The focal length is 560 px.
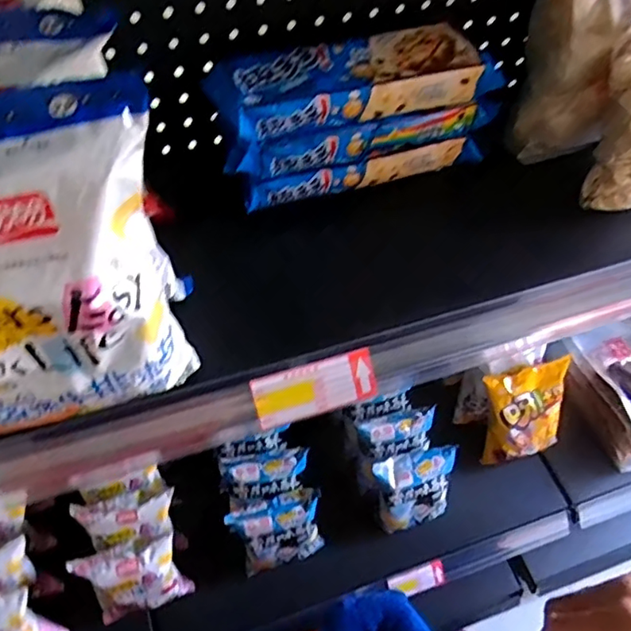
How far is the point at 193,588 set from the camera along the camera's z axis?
84.5 cm

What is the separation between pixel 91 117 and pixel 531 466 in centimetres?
92.7

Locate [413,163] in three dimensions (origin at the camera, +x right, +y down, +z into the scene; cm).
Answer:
(8.7, -13.6, 50.0)

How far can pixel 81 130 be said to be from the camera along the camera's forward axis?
24.6 cm

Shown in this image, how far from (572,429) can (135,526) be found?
29.52 inches

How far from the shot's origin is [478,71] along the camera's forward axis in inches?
17.49

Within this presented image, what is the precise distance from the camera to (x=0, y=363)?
300mm

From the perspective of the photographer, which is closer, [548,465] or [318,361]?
[318,361]

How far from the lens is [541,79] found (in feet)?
1.626

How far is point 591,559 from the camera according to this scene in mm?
1189

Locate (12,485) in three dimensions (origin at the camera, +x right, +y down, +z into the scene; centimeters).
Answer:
(-21.1, 11.9, 39.1)

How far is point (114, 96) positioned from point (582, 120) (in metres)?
0.436

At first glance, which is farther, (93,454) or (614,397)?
(614,397)

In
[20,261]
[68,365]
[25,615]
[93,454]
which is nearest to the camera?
[20,261]

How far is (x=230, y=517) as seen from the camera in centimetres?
77.5

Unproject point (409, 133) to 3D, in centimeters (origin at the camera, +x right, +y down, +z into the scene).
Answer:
(8.0, -15.4, 47.5)

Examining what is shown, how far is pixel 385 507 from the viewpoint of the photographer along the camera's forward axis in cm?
85.4

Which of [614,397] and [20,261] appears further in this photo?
[614,397]

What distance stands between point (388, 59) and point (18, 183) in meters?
0.309

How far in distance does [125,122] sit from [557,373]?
82.1cm

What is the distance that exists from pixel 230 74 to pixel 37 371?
0.262 m

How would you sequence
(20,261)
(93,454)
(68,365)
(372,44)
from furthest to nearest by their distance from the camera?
(372,44)
(93,454)
(68,365)
(20,261)

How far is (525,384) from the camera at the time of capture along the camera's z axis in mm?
889
